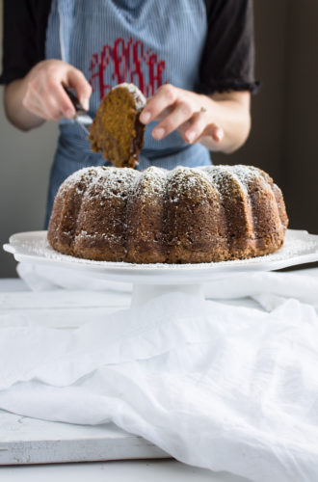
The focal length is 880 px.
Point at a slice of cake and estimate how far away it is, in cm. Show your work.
Position in the image: (119, 126)
Opposite edges: (115, 165), (124, 83)
Span in the image = √((124 - 115)² + (165 - 83)²) = 82 px
Physical span ≈ 9.8 cm
Distance from the camera = focal length × physical span / span in the image = 880 × 9.8 / 82 = 105.2 cm
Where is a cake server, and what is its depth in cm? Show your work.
Position in the image: (79, 112)
Opposite edges: (64, 86), (89, 133)
Span in the image = √((89 - 64)² + (133 - 86)²) = 53 px
Physical span ≈ 7.0 cm
Distance from the camera = focal length × physical span / span in the image = 880 × 7.0 / 53 = 116.2 cm
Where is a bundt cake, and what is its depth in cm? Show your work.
Position in the image: (168, 214)
Opposite edges: (52, 216), (285, 212)
Span in the image = √((285 - 52)² + (216 - 212)²) = 233 px
Physical span ≈ 23.7 cm
Distance from the camera = focal length × physical span / span in the image = 880 × 23.7 / 233 = 89.5 cm
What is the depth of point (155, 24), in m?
1.32
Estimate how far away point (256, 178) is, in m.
0.93
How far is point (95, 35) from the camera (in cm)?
131.9
